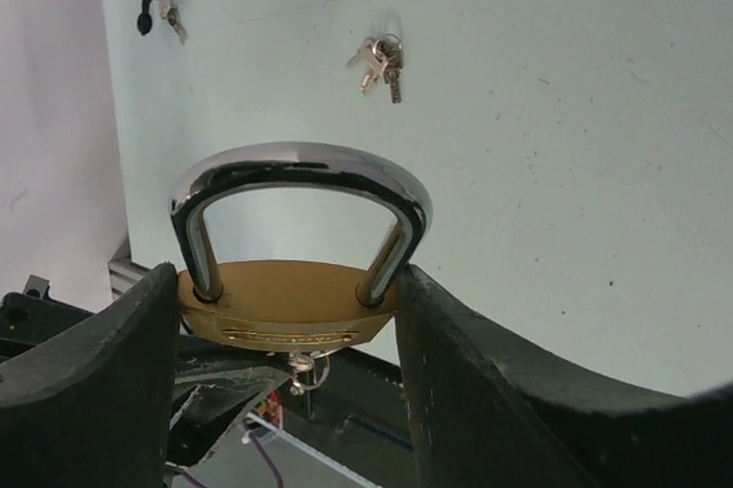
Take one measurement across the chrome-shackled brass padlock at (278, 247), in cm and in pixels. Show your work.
Physical size ≈ 5.1 cm
Edge pixels: (181, 247), (415, 247)
Apparent size = 415 - 181 = 234 px
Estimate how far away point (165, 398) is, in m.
0.12
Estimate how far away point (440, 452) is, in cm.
9.8
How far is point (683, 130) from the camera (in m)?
0.31
